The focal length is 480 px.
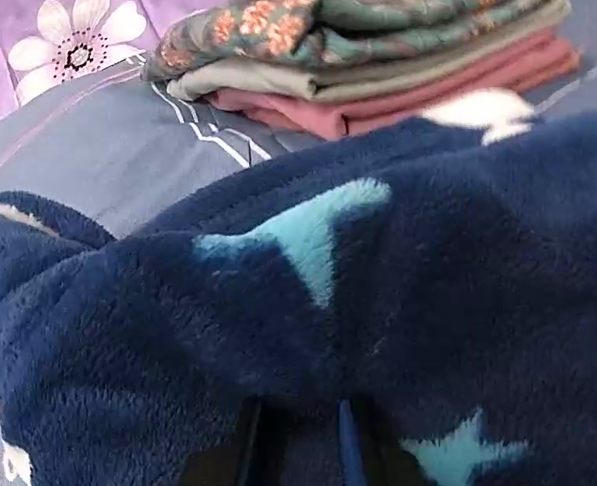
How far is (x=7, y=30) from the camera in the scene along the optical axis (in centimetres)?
63.3

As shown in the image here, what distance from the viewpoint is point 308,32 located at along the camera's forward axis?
0.645ft

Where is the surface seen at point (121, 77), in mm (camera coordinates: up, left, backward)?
(184, 191, -473)

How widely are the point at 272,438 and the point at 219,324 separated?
0.030 metres

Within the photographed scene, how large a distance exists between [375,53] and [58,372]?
0.187 metres

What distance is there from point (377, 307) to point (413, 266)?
13mm

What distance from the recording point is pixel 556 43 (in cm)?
27.2

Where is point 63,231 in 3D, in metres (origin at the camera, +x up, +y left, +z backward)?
(0.005, 0.077, -0.144)

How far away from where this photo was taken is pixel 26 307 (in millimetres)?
118

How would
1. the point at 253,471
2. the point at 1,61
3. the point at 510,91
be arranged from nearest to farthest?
1. the point at 253,471
2. the point at 510,91
3. the point at 1,61

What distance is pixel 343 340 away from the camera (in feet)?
0.366

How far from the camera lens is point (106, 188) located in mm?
353

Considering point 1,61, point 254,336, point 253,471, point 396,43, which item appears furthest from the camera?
point 1,61

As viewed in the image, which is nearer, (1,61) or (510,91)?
(510,91)

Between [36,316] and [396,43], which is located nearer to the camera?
[36,316]

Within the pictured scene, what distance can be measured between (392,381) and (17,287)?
0.110 metres

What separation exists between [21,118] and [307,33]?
1.531 ft

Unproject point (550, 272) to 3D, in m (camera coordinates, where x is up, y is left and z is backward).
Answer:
(-0.006, -0.062, -0.105)

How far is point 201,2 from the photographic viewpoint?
0.731 metres

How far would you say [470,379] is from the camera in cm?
10.1

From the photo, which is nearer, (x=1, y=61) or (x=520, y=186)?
(x=520, y=186)

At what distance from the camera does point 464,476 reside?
9.0cm

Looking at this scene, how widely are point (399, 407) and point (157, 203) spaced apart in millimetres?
240
